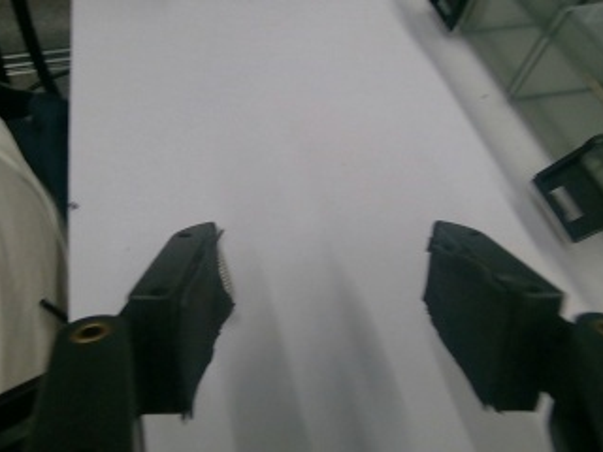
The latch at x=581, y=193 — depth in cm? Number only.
13.7

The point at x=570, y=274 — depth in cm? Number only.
14.0

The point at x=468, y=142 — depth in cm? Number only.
16.8

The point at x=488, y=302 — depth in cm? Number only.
7.4

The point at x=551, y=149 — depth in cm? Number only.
16.4

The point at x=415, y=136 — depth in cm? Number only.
16.8

